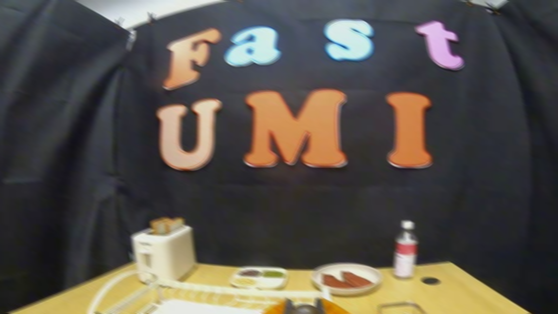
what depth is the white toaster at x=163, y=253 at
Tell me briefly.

Around 24.1 inches.

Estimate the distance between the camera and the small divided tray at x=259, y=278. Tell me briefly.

It's roughly 27.5 inches from the lens.

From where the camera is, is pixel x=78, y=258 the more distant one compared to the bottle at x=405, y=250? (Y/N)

Y

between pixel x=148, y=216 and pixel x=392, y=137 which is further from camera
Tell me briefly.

That's pixel x=148, y=216.

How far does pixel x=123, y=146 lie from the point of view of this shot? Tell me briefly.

Depth: 41.4 inches.

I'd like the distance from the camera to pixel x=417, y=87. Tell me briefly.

Approximately 34.8 inches.

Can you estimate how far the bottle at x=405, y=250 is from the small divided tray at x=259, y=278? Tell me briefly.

About 16.9 inches apart.

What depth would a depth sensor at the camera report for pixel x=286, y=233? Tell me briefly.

About 35.3 inches.

